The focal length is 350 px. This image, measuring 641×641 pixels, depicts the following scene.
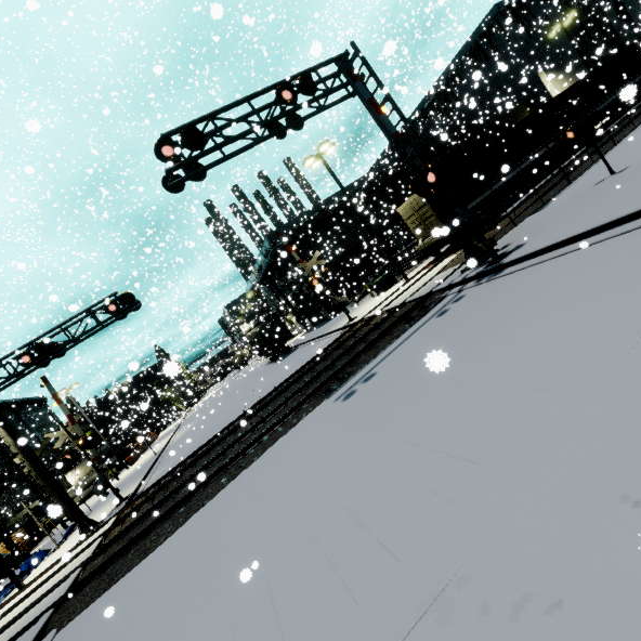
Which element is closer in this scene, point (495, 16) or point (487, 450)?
point (487, 450)

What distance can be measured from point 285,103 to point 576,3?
2047 inches

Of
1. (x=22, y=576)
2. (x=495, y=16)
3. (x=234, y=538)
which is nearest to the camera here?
(x=234, y=538)

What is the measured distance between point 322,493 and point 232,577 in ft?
6.03

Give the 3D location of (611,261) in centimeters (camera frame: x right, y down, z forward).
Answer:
(551, -111, 668)

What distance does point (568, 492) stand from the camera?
3063mm

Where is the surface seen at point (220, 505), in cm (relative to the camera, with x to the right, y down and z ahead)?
(-252, 464, 855)

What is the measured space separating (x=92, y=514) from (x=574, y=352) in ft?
86.2

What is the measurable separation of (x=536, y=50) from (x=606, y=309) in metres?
46.6

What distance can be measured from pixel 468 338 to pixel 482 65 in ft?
142

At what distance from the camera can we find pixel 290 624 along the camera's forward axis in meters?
3.72

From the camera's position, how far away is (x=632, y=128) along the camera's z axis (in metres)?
18.6

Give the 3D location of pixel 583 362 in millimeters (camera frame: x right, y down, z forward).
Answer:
(3418, 550, 4550)

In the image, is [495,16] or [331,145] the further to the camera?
[495,16]

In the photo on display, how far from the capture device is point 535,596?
2.51m

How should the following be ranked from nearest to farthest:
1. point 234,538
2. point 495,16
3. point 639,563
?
point 639,563 → point 234,538 → point 495,16

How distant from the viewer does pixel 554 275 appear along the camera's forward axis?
787 centimetres

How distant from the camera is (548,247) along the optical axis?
30.5ft

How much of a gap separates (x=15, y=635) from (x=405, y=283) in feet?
69.0

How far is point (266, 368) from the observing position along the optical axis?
37.1m

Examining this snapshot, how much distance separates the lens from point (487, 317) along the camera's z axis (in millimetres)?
8205

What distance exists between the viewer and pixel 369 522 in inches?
172

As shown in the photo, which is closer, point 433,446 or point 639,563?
point 639,563
